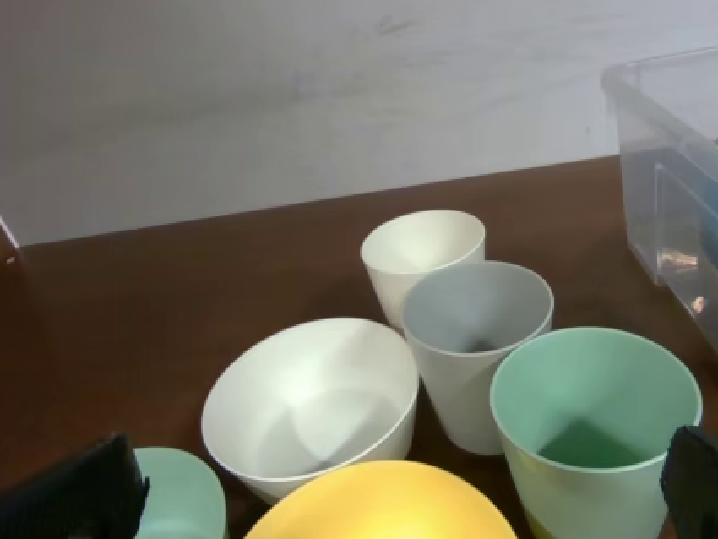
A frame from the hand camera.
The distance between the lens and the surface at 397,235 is 0.364 metres.
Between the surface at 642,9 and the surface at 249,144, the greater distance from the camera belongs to the surface at 249,144.
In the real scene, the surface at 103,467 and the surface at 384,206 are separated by 0.517 metres, point to point.
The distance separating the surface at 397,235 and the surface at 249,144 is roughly 0.322 metres.
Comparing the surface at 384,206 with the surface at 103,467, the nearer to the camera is the surface at 103,467.
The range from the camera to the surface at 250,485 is 0.282 metres.
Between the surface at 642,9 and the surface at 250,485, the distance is 0.530 metres.
